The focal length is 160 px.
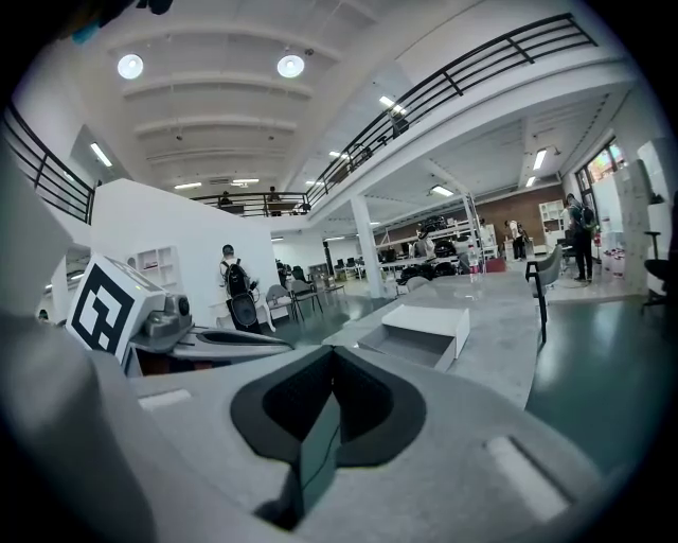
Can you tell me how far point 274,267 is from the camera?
132.02 inches

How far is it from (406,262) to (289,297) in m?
2.38

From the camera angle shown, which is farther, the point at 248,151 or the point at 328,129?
the point at 248,151

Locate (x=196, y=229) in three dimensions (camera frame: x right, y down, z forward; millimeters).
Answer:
(-2314, -629, 2086)

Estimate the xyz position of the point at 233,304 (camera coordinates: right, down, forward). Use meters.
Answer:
(-1.380, 0.493, 1.881)

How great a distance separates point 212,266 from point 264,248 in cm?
114.1

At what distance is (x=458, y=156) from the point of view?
2385 mm

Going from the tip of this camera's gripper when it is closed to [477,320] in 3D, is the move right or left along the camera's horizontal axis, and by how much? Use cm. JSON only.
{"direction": "right", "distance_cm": 49.5}

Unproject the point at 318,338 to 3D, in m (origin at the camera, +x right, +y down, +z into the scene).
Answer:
(-0.276, 1.030, 2.196)

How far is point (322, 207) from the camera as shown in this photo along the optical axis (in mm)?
4543

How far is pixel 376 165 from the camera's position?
2708 mm

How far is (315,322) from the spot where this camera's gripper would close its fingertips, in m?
2.95

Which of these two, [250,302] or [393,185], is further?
[393,185]

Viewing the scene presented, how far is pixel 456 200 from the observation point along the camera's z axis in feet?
6.61

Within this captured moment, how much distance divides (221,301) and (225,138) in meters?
5.45

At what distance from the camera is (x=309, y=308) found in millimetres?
3975

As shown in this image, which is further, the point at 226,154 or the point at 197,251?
the point at 226,154

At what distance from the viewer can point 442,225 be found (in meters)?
2.22

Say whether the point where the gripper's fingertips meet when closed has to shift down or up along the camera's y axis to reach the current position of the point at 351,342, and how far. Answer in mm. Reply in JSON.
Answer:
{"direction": "down", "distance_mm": 224}

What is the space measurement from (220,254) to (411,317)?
3.02 meters

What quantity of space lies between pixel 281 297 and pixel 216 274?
127.8cm

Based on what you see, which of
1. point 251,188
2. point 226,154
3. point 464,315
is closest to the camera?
point 464,315

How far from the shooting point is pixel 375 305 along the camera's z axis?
3126 mm

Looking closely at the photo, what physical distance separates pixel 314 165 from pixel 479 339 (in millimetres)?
6354

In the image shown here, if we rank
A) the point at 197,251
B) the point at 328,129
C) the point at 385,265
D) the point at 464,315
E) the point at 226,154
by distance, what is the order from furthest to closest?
the point at 226,154 → the point at 328,129 → the point at 385,265 → the point at 197,251 → the point at 464,315

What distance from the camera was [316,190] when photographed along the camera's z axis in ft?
16.68

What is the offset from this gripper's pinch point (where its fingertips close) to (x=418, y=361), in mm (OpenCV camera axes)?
(219, 189, 247)
